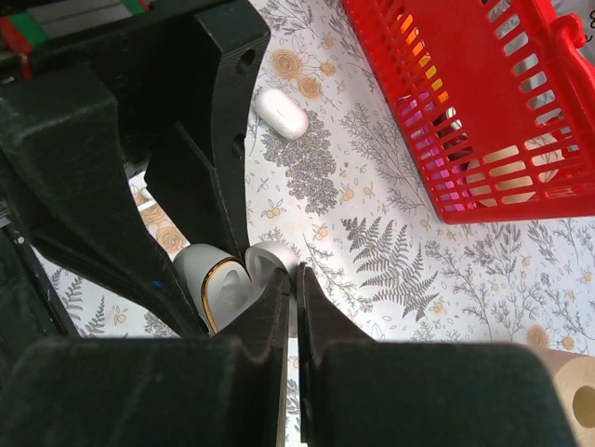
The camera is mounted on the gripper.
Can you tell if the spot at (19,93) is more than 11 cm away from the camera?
No.
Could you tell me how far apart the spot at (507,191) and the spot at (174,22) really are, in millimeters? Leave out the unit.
352
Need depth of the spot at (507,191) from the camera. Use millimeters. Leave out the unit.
352
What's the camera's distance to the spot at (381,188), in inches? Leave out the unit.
18.2
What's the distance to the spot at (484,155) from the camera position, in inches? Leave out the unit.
14.3
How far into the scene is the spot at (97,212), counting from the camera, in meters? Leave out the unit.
0.094
